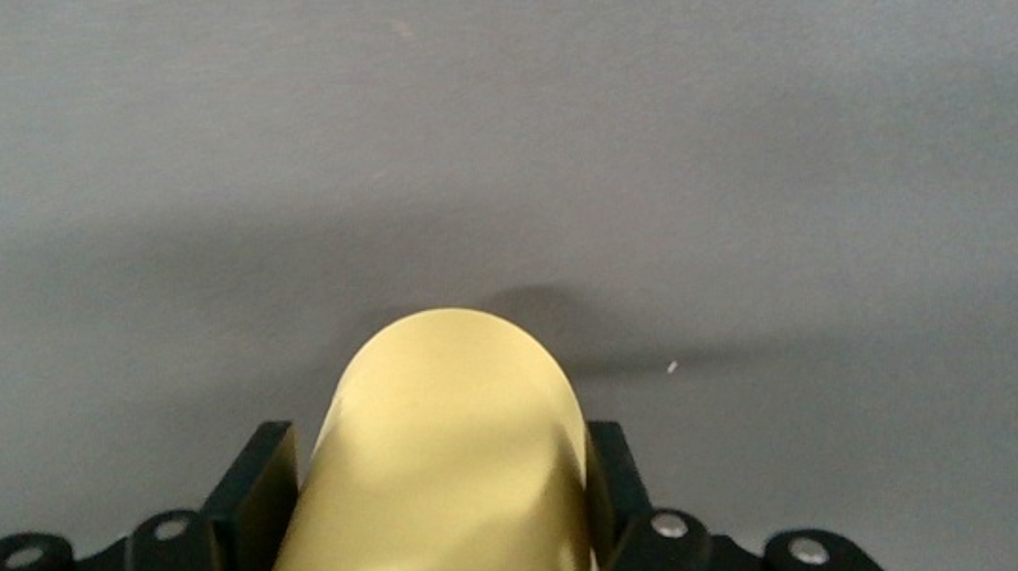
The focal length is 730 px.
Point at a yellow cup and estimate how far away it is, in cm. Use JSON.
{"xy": [436, 543], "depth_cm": 11.1}
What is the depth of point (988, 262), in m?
0.20
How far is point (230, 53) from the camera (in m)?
0.20
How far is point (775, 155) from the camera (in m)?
0.20
